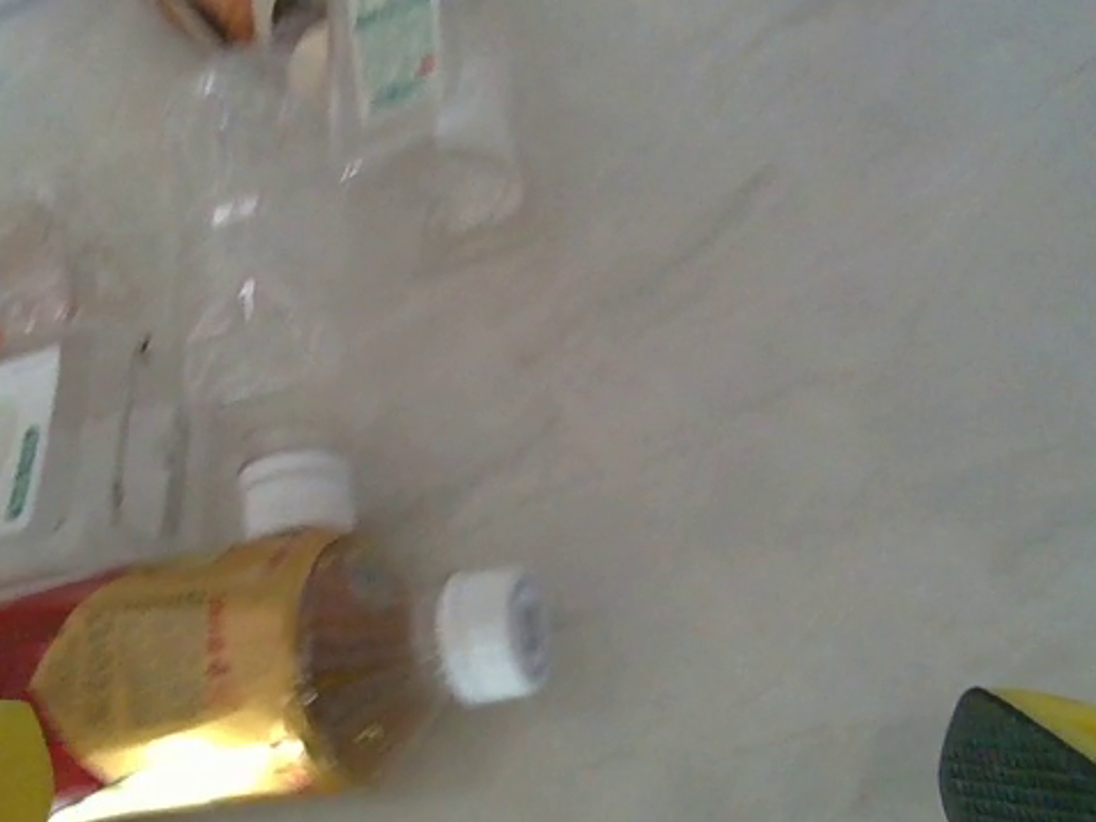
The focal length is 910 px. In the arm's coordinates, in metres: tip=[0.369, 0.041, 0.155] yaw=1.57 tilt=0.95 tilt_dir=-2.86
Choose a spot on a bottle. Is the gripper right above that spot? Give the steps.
Bottle: at (272, 668)
Where the gripper would land: (718, 788)
Offset right in the image ≈ -0.084 m
Offset up in the image ≈ 0.025 m
Image right, in the arm's axes = (cos(yaw), sin(yaw)) = (cos(1.57), sin(1.57)) = (0.001, 1.000)
Image up, in the arm's axes = (-sin(yaw), cos(yaw)) = (-1.000, 0.001)
Move = offset right × image right + offset up × image up = -0.084 × (0.001, 1.000) + 0.025 × (-1.000, 0.001) = (-0.025, -0.084) m
New position = tip + move = (0.369, 0.041) + (-0.025, -0.084) = (0.344, -0.043) m
Distance to move = √((-0.025)² + (-0.084)²) = 0.088 m
Lined up (within 0.02 m)? 0.088 ≥ 0.02, so no
